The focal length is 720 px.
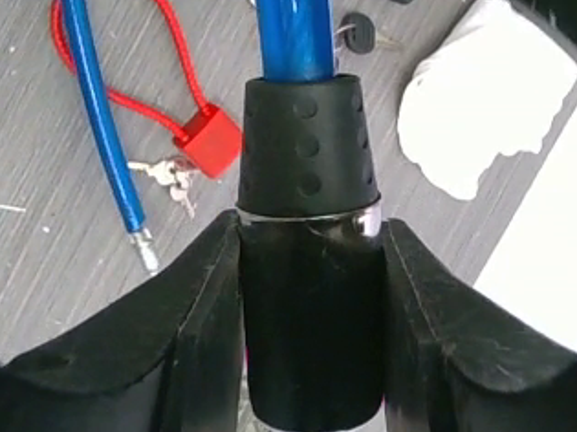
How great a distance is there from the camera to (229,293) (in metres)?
0.100

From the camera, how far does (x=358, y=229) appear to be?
0.384ft

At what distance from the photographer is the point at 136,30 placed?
14.97 inches

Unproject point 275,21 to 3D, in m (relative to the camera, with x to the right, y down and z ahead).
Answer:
(-0.002, -0.032, 0.115)

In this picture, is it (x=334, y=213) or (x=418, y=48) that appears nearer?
(x=334, y=213)

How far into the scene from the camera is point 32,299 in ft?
1.371

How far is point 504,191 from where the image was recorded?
0.643m

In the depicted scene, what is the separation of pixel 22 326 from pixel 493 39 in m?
0.351

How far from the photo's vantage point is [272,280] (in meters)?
0.106

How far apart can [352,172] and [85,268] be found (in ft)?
1.114

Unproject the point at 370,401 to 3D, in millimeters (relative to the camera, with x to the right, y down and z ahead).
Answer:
(5, 11, 45)

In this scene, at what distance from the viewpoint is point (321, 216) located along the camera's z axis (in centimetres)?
11.4

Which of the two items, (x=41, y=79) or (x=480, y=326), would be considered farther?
(x=41, y=79)

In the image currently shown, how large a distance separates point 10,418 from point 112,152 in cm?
37.2

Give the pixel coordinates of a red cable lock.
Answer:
[209,140]

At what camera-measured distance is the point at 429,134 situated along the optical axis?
527 mm

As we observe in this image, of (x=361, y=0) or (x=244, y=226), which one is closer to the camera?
(x=244, y=226)

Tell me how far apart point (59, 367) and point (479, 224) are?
2.076 feet
